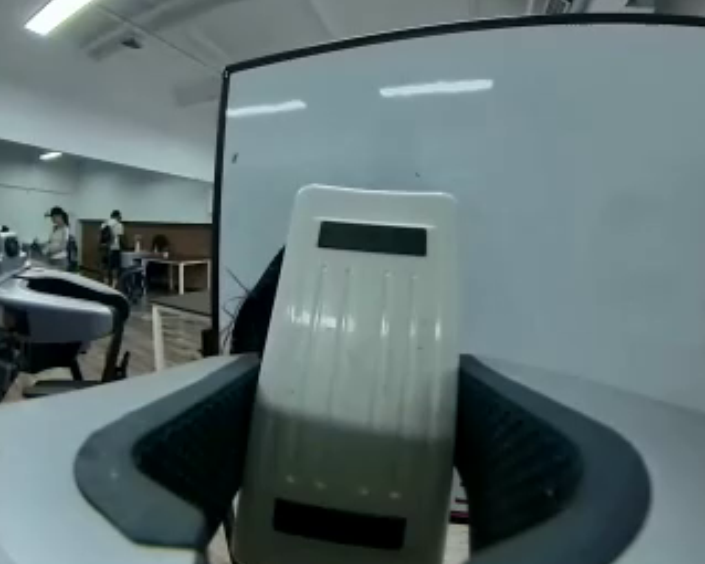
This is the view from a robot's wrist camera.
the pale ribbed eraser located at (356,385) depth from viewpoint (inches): 4
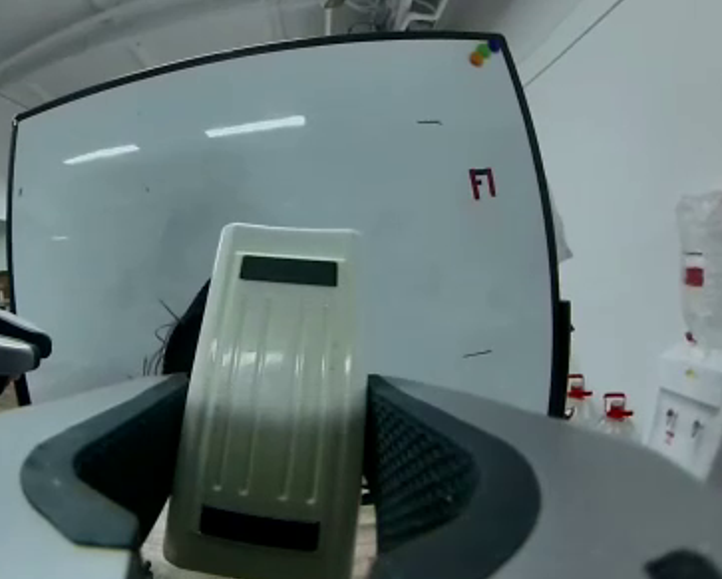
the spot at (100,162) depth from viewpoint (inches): 16
